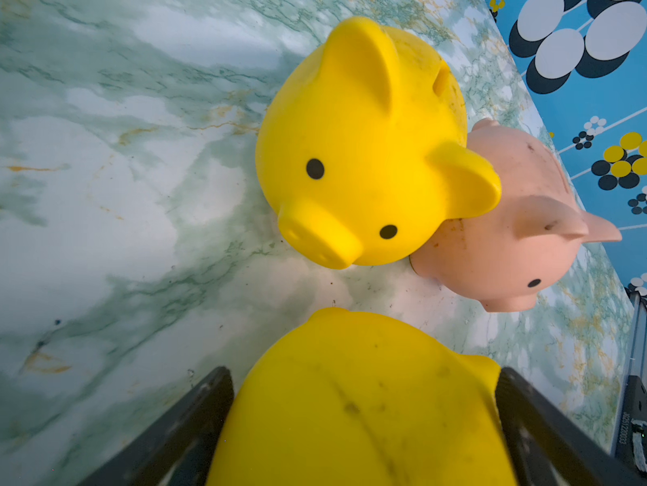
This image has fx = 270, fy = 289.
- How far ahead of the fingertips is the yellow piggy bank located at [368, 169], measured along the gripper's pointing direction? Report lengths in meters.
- 0.040 metres
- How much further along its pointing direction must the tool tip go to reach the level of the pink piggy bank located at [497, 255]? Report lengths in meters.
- 0.070 metres
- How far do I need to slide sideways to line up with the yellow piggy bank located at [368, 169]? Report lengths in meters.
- 0.004 metres to the right
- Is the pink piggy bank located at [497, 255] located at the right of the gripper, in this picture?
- yes
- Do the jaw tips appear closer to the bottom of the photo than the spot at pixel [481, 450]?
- no
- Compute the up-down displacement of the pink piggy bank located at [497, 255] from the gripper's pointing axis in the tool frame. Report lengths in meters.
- 0.006 metres up
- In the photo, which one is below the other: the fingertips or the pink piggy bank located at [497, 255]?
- the fingertips
